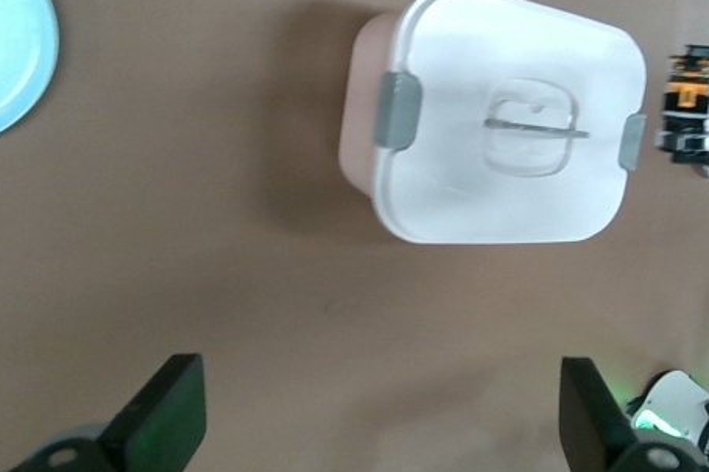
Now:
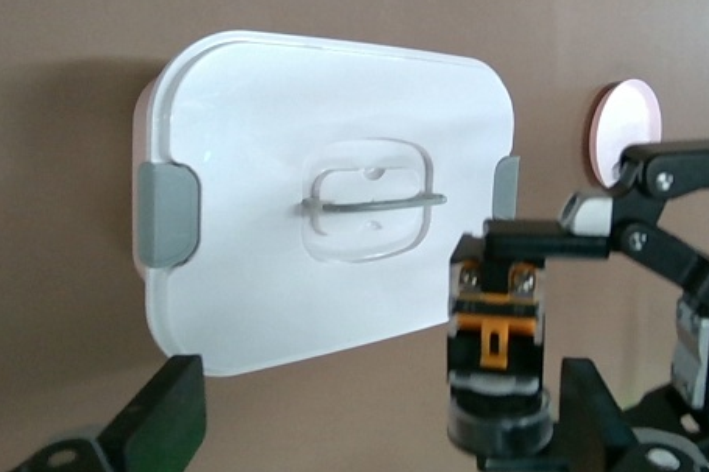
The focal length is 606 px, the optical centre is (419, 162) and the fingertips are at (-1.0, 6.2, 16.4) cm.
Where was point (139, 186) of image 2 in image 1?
[382, 89]
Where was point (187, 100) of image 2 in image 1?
[424, 29]
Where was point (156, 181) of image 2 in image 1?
[395, 85]
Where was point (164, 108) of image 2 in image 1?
[407, 32]
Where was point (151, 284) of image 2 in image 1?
[381, 160]
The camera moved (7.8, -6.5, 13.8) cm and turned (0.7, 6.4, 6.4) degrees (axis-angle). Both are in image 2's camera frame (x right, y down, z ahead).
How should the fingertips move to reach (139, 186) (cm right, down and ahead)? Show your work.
Same point in image 1: (382, 89)
Lens distortion: small
With the camera's turn undone = (382, 89) rotated by (-0.7, -6.4, -6.4) degrees = (306, 104)
Shift in x = 306 - 139 = 167 px
Pixels from centre = 306 - 419 = -113 px
Depth = (focal length * move right - pixels from centre * move ahead) / shift = (606 * 7.8 - (-113) * 13.8) / 167 = (4726.8 - (-1559.4)) / 167 = 6286.2 / 167 = 37.6 cm
Right of the camera = (x - centre x) * depth / focal length = (139 - 419) * 37.6 / 606 = -17.4 cm
Down from the camera = (y - centre y) * depth / focal length = (186 - 162) * 37.6 / 606 = 1.5 cm
From the fingertips = (right, down, depth) - fingertips = (-17.4, 1.5, 37.6) - (-1.0, 6.2, 16.4) = (-16.4, -4.7, 21.2) cm
Is that point where the fingertips would close? no
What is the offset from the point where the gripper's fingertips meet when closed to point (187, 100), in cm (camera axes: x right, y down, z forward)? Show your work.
Same point in image 1: (424, 29)
Lens distortion: small
With the camera's turn undone = (424, 29) rotated by (-0.7, -6.4, -6.4) degrees = (342, 40)
Shift in x = 342 - 187 = 155 px
Pixels from centre = 342 - 419 = -77 px
Depth = (focal length * move right - pixels from centre * move ahead) / shift = (606 * 7.8 - (-77) * 13.8) / 155 = (4726.8 - (-1062.6)) / 155 = 5789.4 / 155 = 37.4 cm
Right of the camera = (x - centre x) * depth / focal length = (187 - 419) * 37.4 / 606 = -14.3 cm
Down from the camera = (y - centre y) * depth / focal length = (100 - 162) * 37.4 / 606 = -3.8 cm
From the fingertips = (right, down, depth) - fingertips = (-14.3, -3.8, 37.4) - (-1.0, 6.2, 16.4) = (-13.3, -10.0, 21.0) cm
Is that point where the fingertips would close? no
